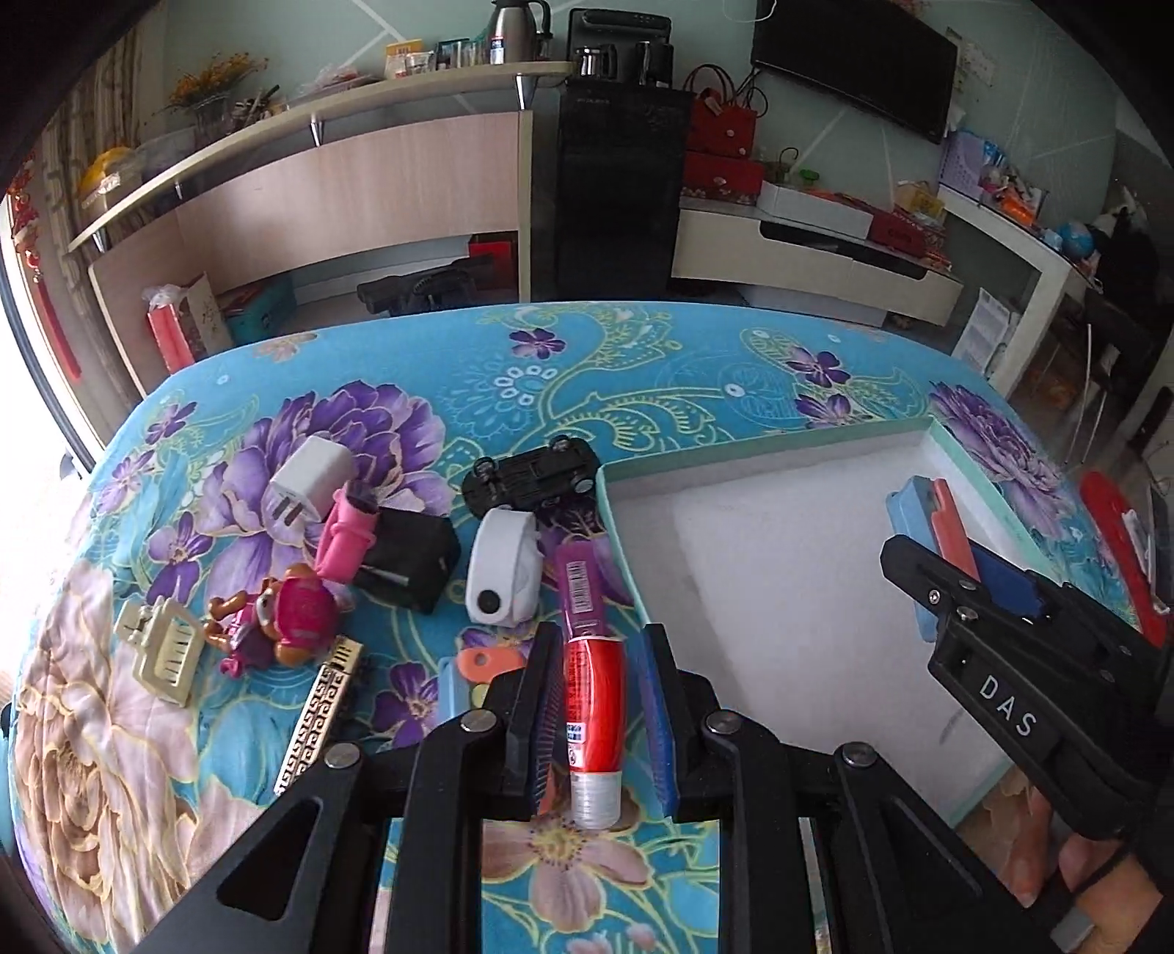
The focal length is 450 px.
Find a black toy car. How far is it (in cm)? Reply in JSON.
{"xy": [523, 481], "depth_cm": 23.2}
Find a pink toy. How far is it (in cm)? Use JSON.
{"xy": [348, 534], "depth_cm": 17.4}
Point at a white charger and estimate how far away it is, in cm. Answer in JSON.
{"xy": [307, 481], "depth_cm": 22.1}
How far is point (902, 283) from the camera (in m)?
1.236
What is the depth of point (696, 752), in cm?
7.6
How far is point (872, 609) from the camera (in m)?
0.212
